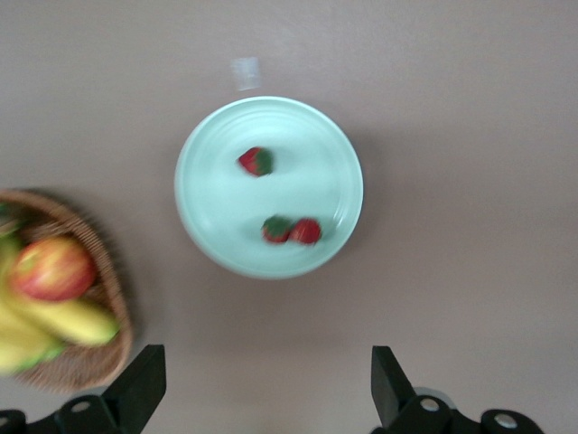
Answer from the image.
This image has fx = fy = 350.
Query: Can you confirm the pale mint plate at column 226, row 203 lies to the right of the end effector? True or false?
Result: false
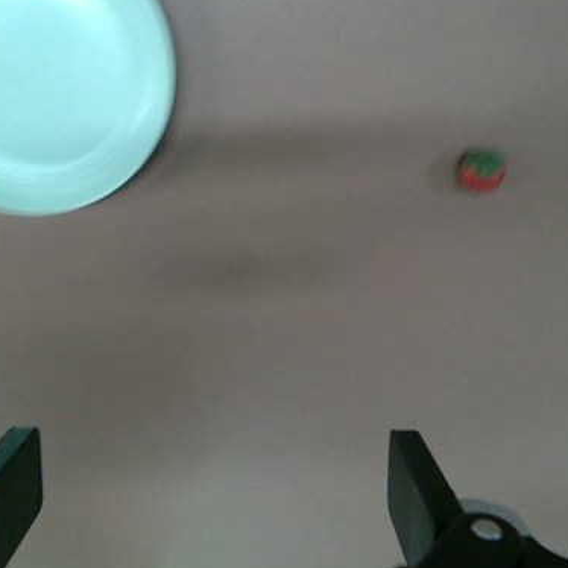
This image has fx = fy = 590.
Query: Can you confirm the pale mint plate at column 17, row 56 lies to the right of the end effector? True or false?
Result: false
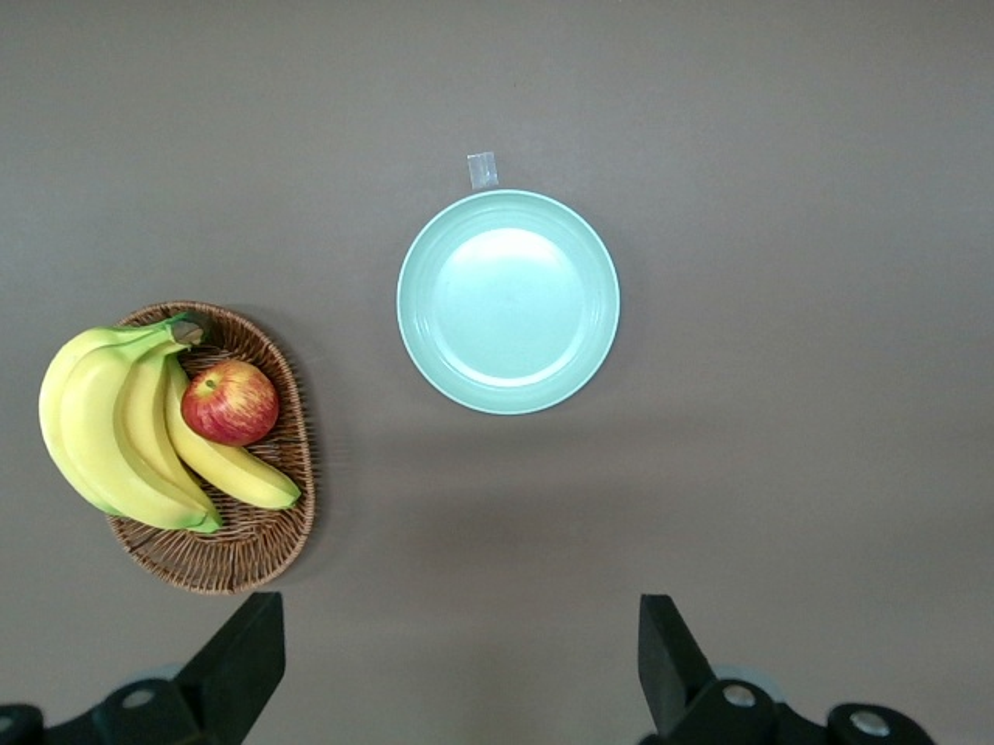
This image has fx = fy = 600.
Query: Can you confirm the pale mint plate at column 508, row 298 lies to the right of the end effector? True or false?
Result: true
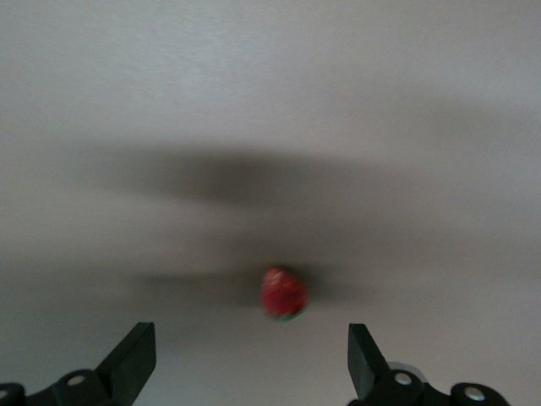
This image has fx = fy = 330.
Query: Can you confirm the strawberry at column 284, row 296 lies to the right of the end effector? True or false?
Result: true
